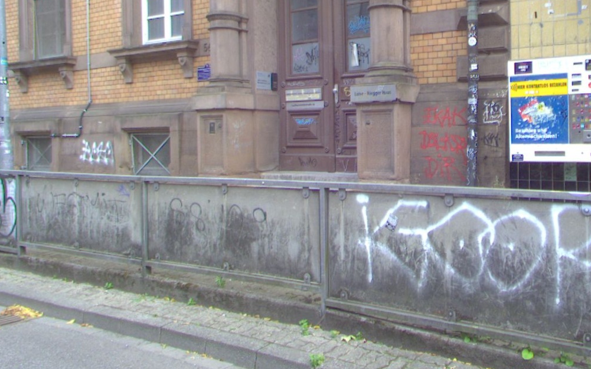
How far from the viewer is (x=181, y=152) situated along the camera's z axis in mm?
9121

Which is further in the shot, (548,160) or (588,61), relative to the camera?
(548,160)

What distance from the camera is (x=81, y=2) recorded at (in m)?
10.8

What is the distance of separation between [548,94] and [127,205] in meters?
4.24

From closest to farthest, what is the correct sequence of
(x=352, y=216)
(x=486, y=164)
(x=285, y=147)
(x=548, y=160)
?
1. (x=352, y=216)
2. (x=548, y=160)
3. (x=486, y=164)
4. (x=285, y=147)

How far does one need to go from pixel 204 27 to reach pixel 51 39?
4.19 metres

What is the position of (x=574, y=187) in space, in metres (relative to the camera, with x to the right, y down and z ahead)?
(2.92, 0.04, 5.74)

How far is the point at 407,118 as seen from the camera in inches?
262

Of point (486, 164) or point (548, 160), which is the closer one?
point (548, 160)

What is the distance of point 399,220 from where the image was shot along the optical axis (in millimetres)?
3850

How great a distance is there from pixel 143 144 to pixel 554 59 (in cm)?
664

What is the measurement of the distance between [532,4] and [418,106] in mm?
1689

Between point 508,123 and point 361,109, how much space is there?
1.72 m

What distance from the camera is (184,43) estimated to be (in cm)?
897

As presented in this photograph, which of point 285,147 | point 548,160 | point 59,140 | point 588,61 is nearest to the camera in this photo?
point 588,61

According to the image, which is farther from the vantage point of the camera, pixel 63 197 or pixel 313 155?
pixel 313 155

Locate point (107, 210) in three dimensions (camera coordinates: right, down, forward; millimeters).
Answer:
(-1768, 231, 5940)

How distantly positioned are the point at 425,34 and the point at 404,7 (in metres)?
0.43

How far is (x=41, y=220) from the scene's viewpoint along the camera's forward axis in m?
6.67

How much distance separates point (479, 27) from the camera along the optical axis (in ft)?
20.3

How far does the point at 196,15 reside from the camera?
908cm

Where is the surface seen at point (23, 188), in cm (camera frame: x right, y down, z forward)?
(-291, 2, 686)

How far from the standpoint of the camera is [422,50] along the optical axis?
267 inches
